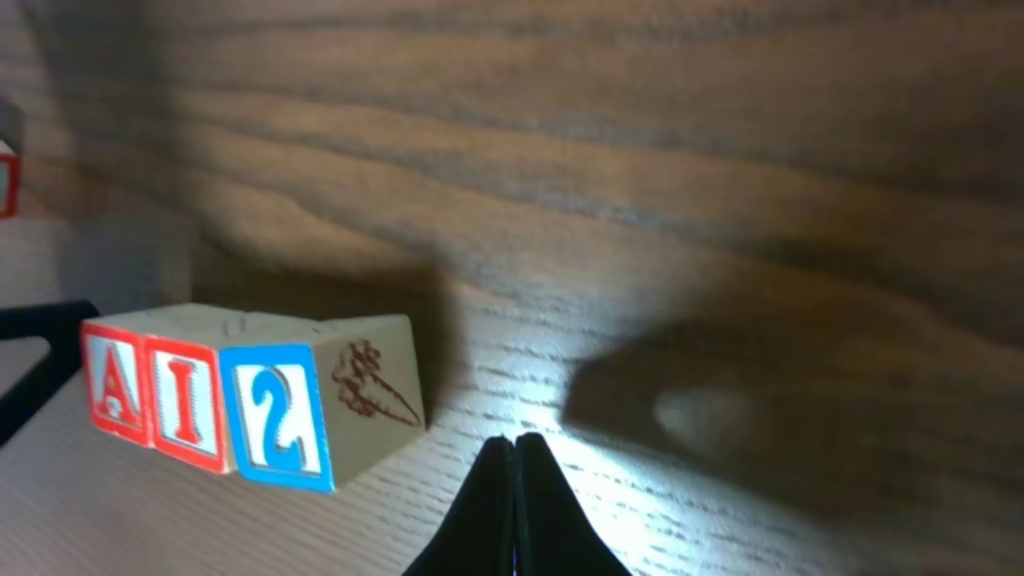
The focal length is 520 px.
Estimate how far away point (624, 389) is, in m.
0.10
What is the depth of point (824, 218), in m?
0.08
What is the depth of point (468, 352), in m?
0.12
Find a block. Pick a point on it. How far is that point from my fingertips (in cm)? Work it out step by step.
Where the fingertips would meet: pixel (505, 476), depth ≈ 9.5 cm
Block: pixel (322, 389), depth ≈ 9.8 cm
Forward = object depth − fingertip depth = 9.8 − 9.5 = 0.3 cm
Right of the fingertips ≈ -3.5 cm
Down from the fingertips ≈ -1.5 cm
Straight-line distance = √(forward² + right² + down²) = √(0.3² + (-3.5)² + (-1.5)²) = 3.8 cm
